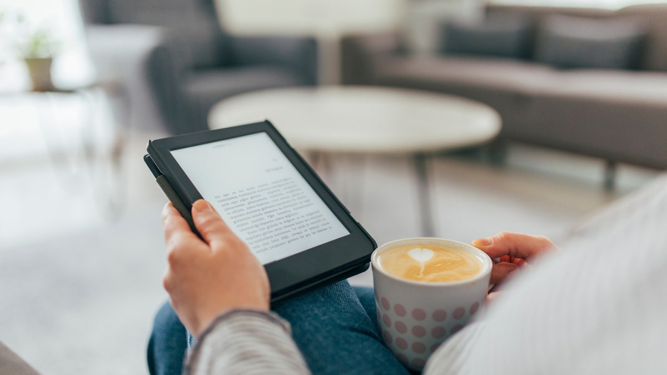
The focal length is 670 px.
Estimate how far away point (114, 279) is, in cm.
174.9
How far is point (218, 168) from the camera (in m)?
0.840
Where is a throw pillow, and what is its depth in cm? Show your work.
Position in the image: (590, 43)
Opposite edges: (537, 41), (640, 44)
Apparent span = √((640 - 537)² + (44 - 41)²) = 103 px
True span ≈ 42.1 cm
Depth = focal length · true span / apparent span = 670 · 42.1 / 103 = 273.9 cm
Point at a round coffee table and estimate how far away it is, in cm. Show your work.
Position in the image: (367, 122)
Opposite edges: (213, 108), (494, 134)
Apparent span = √((494 - 213)² + (134 - 108)²) = 282 px
True span ≈ 82.0 cm
Depth = focal length · true span / apparent span = 670 · 82.0 / 282 = 194.8 cm
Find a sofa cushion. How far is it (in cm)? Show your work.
Position in the image: (460, 72)
Opposite edges: (374, 69), (549, 73)
Apparent span = √((549 - 374)² + (73 - 69)²) = 175 px
True span ≈ 76.8 cm
Depth = focal length · true span / apparent span = 670 · 76.8 / 175 = 294.0 cm
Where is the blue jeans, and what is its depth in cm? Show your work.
Position in the image: (313, 331)
Opposite edges: (149, 341), (376, 331)
Apparent span = √((376 - 149)² + (341 - 331)²) = 227 px
True span ≈ 26.3 cm
Depth = focal length · true span / apparent span = 670 · 26.3 / 227 = 77.6 cm
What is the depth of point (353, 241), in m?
0.838
